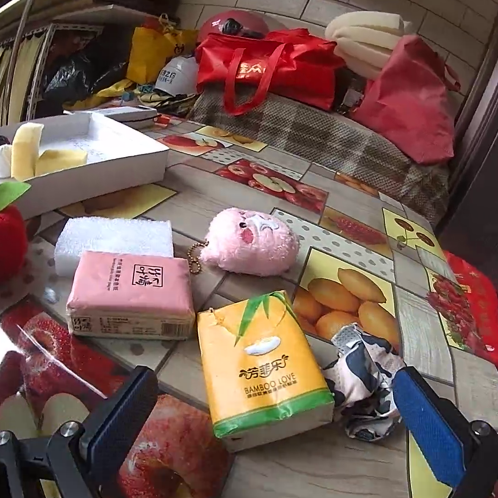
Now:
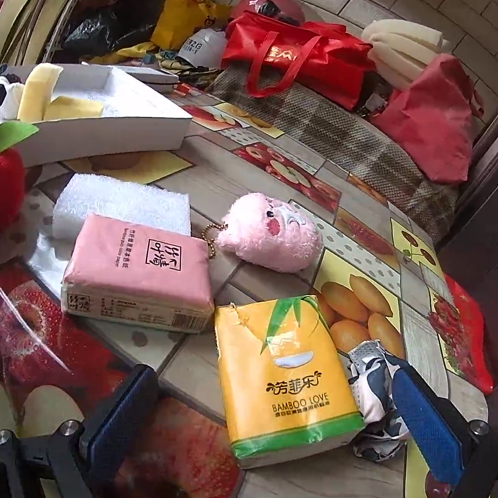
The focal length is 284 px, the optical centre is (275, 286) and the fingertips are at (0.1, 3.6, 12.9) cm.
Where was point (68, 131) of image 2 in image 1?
[57, 183]
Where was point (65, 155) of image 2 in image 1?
[58, 204]
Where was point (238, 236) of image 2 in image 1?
[217, 250]
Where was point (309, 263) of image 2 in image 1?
[289, 263]
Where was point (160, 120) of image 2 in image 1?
[139, 157]
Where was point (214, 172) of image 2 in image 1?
[197, 195]
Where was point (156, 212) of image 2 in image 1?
[142, 241]
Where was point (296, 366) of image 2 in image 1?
[265, 353]
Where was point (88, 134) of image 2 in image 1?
[75, 181]
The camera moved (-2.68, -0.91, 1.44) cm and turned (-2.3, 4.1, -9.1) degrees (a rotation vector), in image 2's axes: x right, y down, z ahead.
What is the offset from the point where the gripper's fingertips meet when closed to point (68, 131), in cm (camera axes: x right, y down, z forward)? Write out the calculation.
Match in image 1: (57, 183)
Lens distortion: too large to triangulate
Depth by eye ≈ 15.0 cm
Right of the camera ≈ -15.9 cm
Down from the camera ≈ -11.9 cm
Offset = (right, down, depth) - fingertips = (-15.9, -11.9, 15.0) - (0.1, 3.6, 12.9) = (-16.0, -15.5, 2.1) cm
Between the fingers? no
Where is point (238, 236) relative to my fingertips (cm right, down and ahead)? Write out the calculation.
Match in image 1: (217, 250)
Lens distortion: small
Without the rotation = (217, 250) rotated by (2.3, -4.1, 9.1) degrees = (203, 227)
Shift in x = 203 - 238 = -35 px
Pixels from centre = 203 - 275 = -72 px
Depth = (focal length × move right - pixels from centre × move ahead) / shift = (284 × (-2.68) - (-72) × 1.44) / (-35) = (-761.12 - (-103.68)) / (-35) = -657.44 / (-35) = 18.8 cm
Right of the camera = (x - centre x) × depth / focal length = (238 - 275) × 18.8 / 284 = -2.4 cm
Down from the camera = (y - centre y) × depth / focal length = (236 - 286) × 18.8 / 284 = -3.3 cm
Offset = (right, down, depth) - fingertips = (-2.4, -3.3, 18.8) - (0.1, 3.6, 12.9) = (-2.5, -6.9, 5.9) cm
Between the fingers? no
